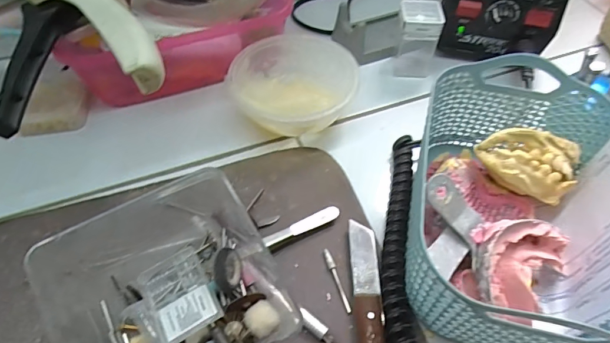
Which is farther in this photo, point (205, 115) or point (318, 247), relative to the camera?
point (205, 115)

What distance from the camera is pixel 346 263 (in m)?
0.27

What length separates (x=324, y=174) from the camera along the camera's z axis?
31.0cm

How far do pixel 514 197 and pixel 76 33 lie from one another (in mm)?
345

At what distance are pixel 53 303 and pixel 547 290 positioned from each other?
0.29 metres

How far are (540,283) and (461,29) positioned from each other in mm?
233

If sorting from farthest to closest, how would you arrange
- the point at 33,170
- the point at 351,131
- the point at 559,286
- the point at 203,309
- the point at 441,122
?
the point at 33,170, the point at 351,131, the point at 441,122, the point at 559,286, the point at 203,309

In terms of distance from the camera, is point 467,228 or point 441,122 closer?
point 467,228

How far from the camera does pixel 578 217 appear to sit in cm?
25.5

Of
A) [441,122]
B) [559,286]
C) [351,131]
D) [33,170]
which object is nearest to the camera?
[559,286]

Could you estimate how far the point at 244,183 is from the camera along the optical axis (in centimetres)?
30.5

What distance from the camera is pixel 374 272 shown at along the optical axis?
258 mm

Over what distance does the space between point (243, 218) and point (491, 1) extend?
0.28m

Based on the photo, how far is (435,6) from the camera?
13.60 inches

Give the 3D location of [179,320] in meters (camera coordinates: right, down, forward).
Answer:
(-0.066, 0.079, 0.220)

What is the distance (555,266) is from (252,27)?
29.3 cm

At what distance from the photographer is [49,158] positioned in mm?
442

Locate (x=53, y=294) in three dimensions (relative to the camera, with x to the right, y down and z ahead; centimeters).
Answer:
(-13.0, 6.3, 21.7)

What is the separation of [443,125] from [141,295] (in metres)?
0.24

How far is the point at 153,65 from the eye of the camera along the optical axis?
250mm

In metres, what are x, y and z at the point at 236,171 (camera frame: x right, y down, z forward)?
(-0.052, 0.000, 0.313)

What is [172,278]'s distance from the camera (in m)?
0.23

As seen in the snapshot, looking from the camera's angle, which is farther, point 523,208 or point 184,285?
point 523,208
